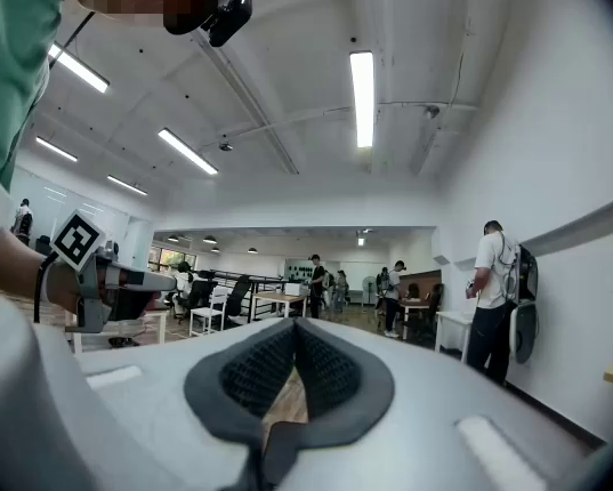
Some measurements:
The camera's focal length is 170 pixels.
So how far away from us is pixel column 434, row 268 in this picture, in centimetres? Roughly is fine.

346 cm

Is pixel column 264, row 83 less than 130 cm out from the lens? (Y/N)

N

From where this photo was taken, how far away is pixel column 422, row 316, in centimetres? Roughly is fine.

315 cm

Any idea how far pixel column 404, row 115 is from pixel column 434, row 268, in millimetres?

3219 mm

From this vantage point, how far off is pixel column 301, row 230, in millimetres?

3754 mm

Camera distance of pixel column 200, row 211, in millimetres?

4477 mm

